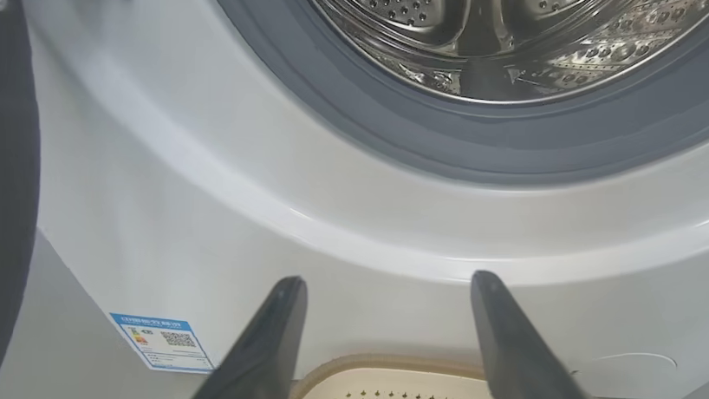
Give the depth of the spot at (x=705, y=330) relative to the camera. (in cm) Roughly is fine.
Its depth is about 33 centimeters.

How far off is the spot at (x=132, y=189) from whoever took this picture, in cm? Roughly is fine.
27 centimeters from the camera.

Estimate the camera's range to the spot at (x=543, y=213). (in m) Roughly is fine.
The spot at (x=543, y=213) sits about 0.28 meters away.

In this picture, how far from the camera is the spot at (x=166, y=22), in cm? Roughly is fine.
The camera is 21 centimeters from the spot at (x=166, y=22).

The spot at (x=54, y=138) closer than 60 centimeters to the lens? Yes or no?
yes

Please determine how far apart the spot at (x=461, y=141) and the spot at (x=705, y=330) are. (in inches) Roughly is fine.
11 inches or so.

